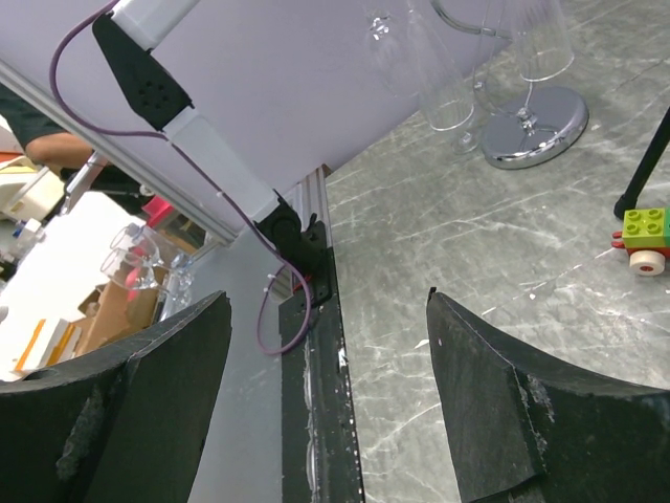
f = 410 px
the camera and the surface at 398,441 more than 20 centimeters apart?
Yep.
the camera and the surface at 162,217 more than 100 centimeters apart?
Yep.
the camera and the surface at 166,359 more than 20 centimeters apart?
Nope.
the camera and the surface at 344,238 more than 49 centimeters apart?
Yep.
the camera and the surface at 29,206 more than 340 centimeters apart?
Nope.
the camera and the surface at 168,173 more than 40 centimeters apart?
Yep.
